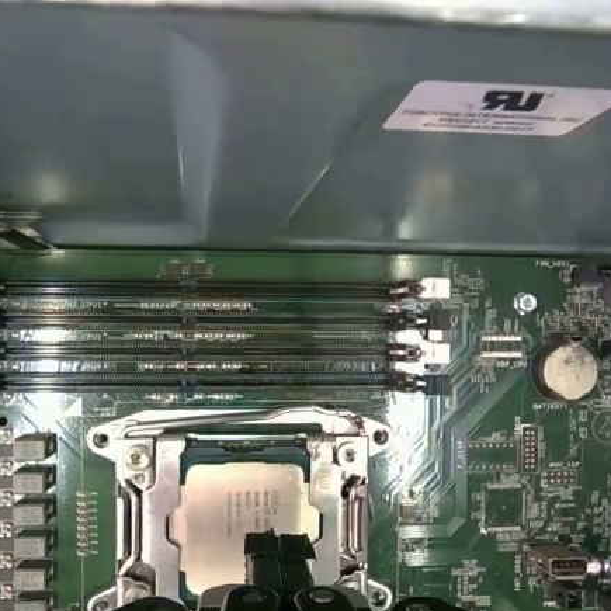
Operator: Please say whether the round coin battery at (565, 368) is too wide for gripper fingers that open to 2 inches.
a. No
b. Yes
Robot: a. No
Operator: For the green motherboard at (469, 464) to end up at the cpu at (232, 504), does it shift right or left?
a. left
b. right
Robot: a. left
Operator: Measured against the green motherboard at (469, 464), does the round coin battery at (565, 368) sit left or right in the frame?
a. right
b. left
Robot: a. right
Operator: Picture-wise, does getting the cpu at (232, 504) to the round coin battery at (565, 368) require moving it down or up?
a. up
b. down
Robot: a. up
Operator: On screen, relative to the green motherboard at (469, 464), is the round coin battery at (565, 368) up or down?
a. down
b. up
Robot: b. up
